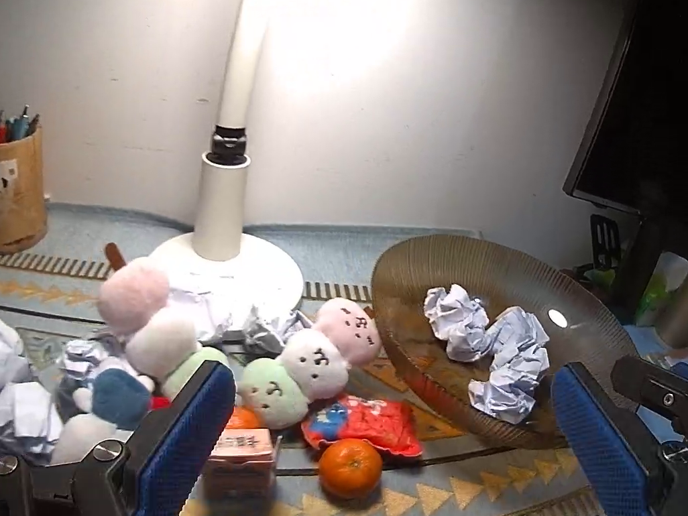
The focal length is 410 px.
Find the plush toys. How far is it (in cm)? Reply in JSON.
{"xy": [300, 366], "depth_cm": 26.3}
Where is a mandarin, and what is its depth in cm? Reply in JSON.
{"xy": [351, 468], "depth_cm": 22.4}
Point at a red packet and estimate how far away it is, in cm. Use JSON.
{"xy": [374, 423], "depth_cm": 26.9}
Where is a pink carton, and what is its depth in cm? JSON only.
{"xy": [240, 463], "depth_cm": 18.4}
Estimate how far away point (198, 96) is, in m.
0.372
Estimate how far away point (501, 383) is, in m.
0.312
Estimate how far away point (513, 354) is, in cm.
35.4
